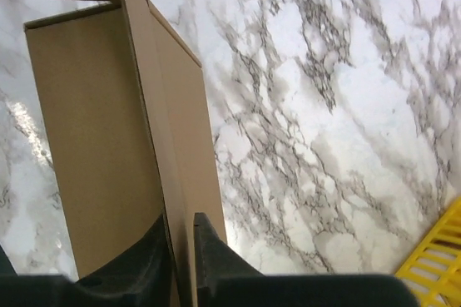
> What is the forward (approach-axis) distance from the jaw tips to the yellow basket at (430, 271)?
about 6.6 cm
> depth of the box at (120, 82)
about 14.5 cm
> Relative to the gripper, how far over to the left or right is the box at (120, 82)?
left 2.8 cm
> Should the jaws be shifted right to match up with the yellow basket at (430, 271)? Reply YES or NO.
YES
